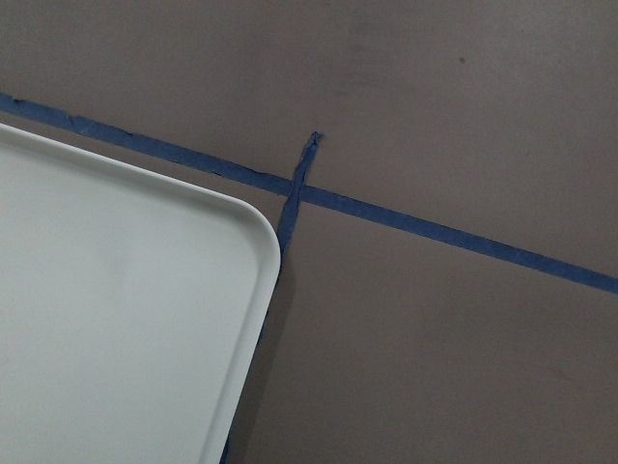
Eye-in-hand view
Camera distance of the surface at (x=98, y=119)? 10.0 inches
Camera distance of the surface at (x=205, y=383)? 9.8 inches
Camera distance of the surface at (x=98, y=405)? 9.5 inches
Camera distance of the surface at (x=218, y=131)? 10.3 inches
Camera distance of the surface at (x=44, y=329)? 9.5 inches
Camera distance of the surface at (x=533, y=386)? 10.7 inches
